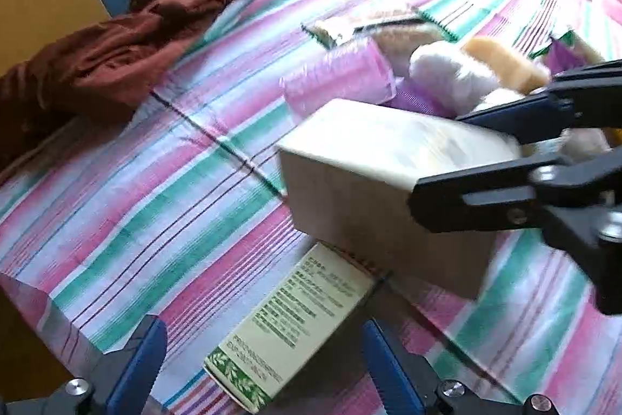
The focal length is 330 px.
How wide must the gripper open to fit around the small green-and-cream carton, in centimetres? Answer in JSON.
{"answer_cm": 3.2}
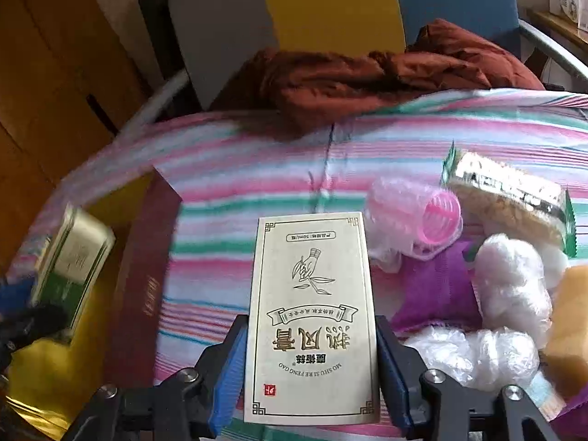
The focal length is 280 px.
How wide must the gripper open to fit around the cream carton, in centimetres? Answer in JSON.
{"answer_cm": 5.0}
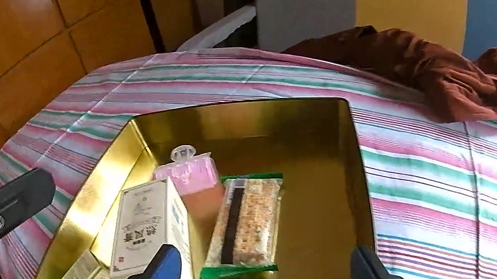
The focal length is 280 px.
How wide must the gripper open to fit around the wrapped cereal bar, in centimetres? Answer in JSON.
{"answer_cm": 5.4}
